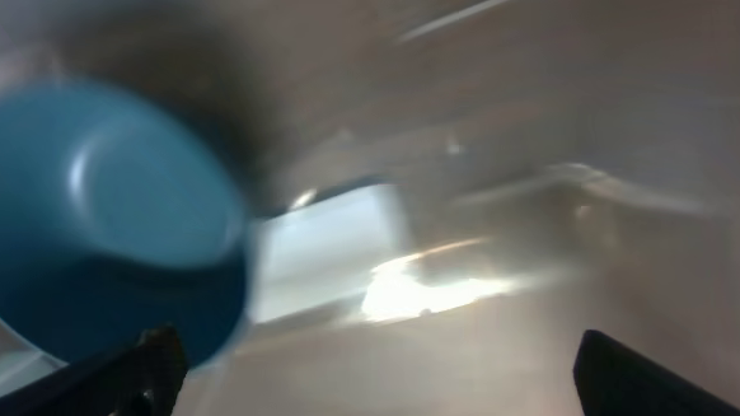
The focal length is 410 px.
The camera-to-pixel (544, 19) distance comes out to 0.222 m.
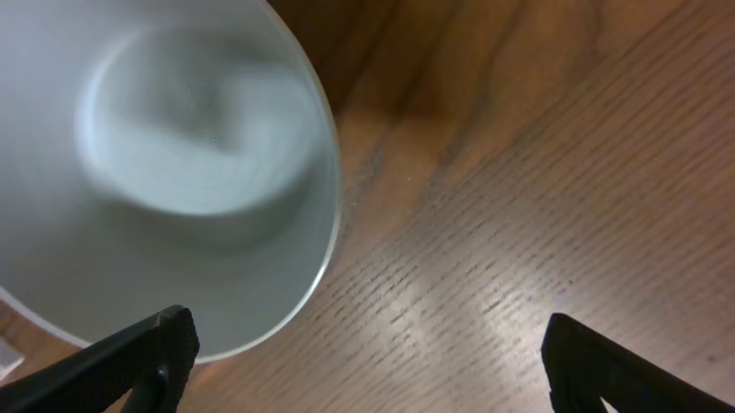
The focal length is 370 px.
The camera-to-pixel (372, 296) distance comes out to 0.157 m.
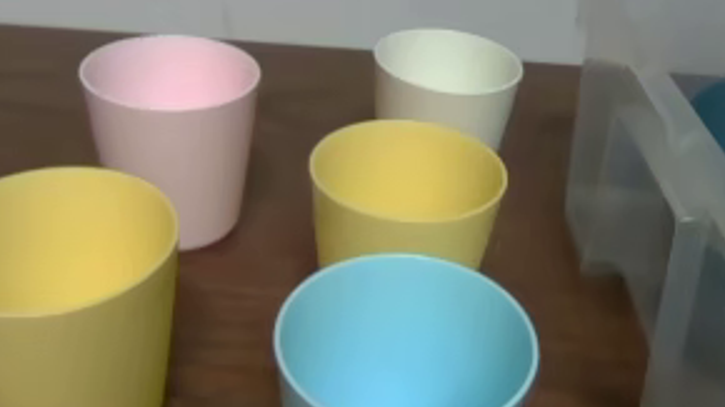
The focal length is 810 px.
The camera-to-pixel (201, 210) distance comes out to 0.387 m.
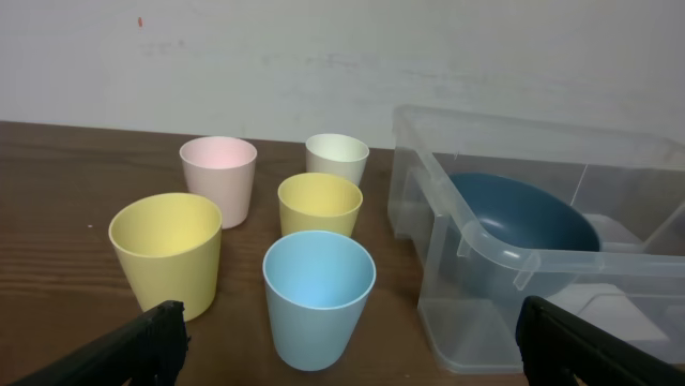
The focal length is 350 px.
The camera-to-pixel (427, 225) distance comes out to 0.321 m.
